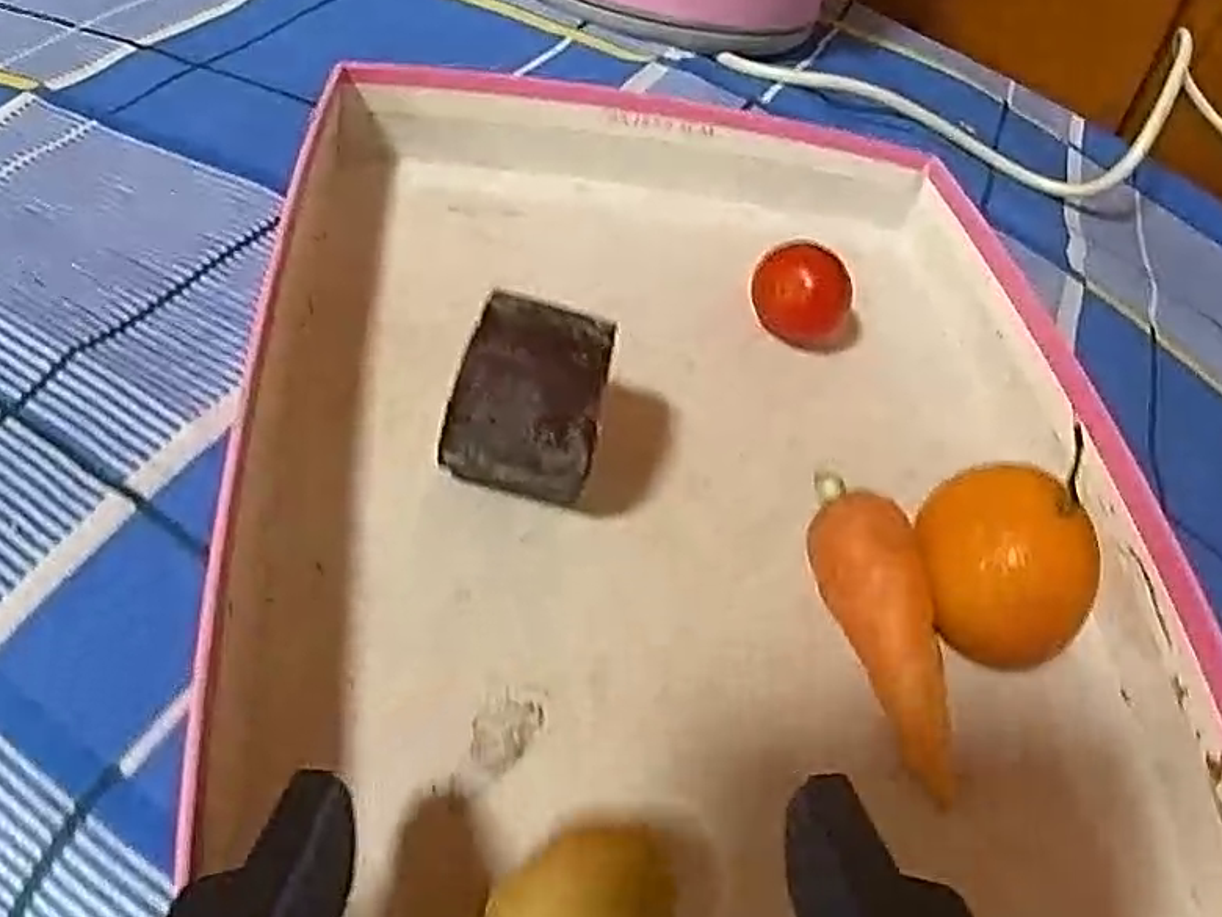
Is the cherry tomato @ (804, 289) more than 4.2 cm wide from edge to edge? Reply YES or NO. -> NO
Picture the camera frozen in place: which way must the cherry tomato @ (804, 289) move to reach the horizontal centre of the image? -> left
